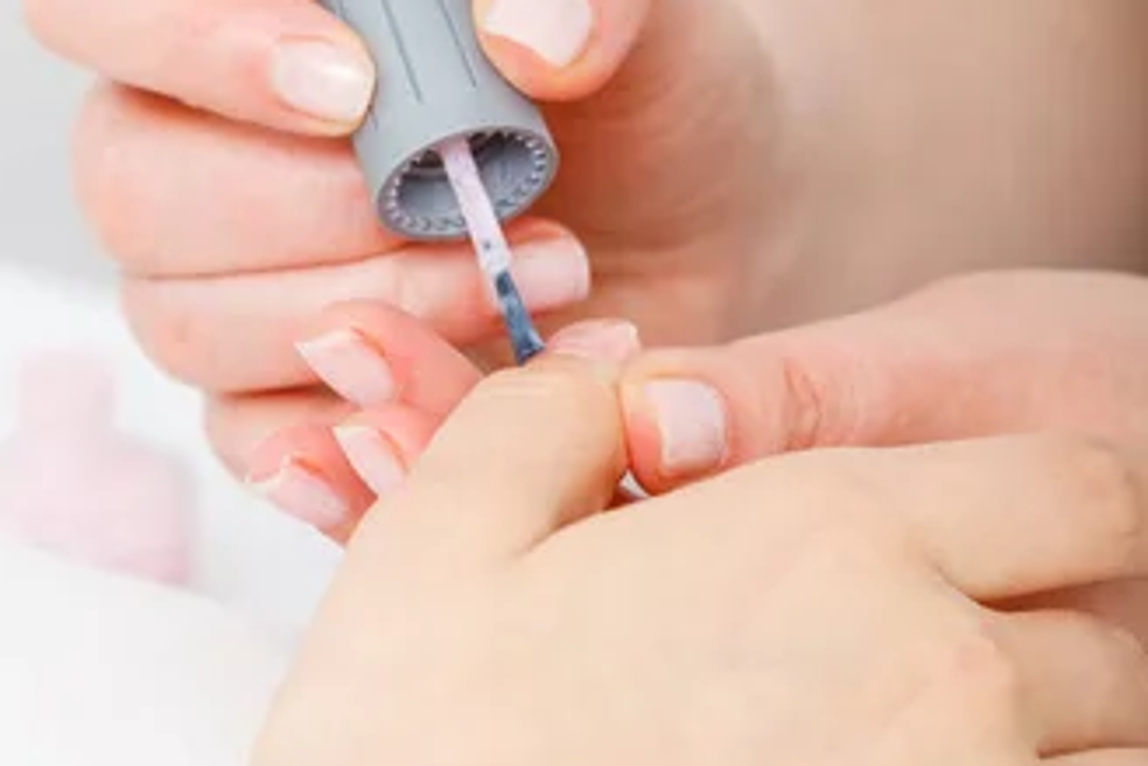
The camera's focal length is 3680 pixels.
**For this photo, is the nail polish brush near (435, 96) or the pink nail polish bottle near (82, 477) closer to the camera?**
the nail polish brush

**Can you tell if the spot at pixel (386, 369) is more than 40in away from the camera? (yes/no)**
No

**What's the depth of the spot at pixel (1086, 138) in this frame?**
It's 50.5cm away.

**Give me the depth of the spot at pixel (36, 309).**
Around 51.8cm.

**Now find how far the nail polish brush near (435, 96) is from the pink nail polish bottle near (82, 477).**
The distance is about 9.6cm.

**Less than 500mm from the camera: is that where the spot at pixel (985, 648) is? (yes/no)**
Yes

